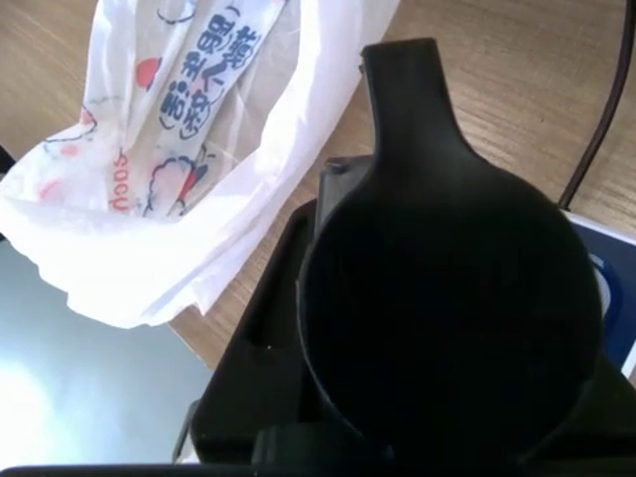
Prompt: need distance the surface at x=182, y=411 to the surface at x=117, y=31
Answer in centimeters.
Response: approx 102.6 cm

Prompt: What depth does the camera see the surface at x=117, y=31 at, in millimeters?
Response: Roughly 356 mm.

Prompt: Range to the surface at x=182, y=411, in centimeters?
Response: Looks like 115.0 cm.

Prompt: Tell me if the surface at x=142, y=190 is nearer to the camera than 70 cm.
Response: Yes

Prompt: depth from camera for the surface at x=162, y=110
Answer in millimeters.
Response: I'd say 353 mm.

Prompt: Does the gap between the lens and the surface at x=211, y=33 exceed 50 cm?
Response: No

